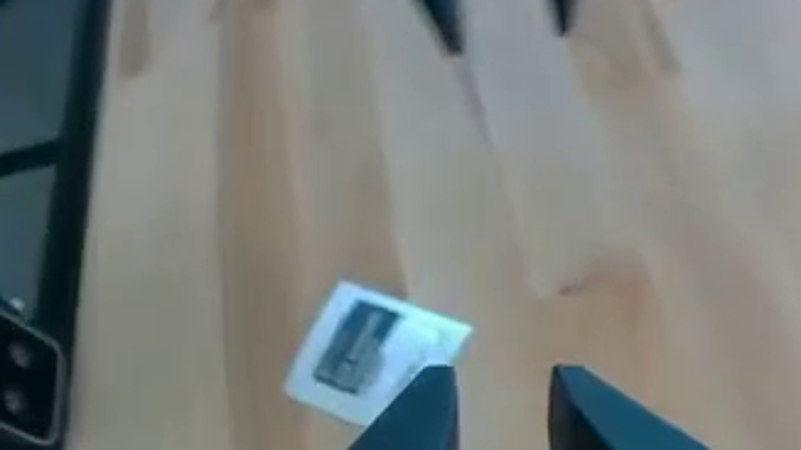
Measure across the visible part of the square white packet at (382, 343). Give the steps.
Actual size ≈ 5.0 cm
Endpoints: (348, 421), (402, 300)
Size in pixels = sqrt((402 - 348)^2 + (421 - 300)^2) = 133 px
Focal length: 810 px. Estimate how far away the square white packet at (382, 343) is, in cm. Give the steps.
Depth = focal length * actual size / size in pixels = 810 * 5.0 / 133 = 30.5 cm
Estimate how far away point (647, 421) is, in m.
0.087
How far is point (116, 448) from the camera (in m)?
0.300
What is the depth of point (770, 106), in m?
0.326
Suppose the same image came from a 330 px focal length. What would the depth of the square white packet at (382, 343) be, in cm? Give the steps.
Depth = focal length * actual size / size in pixels = 330 * 5.0 / 133 = 12.4 cm
